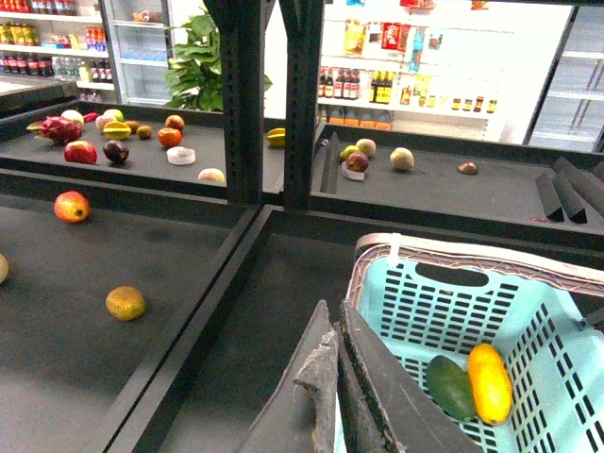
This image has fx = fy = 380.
pixel (568,206) z-depth (millimetres)	1145
proximity winner pixel (343,162) vs pixel (209,386)	pixel (209,386)
camera-to-mango at (490,382) distance (millimetres)	531
closest between pixel (588,197) and pixel (165,393)	pixel (165,393)
3D dist the mango at (490,382) to pixel (165,393) (millimetres)	448
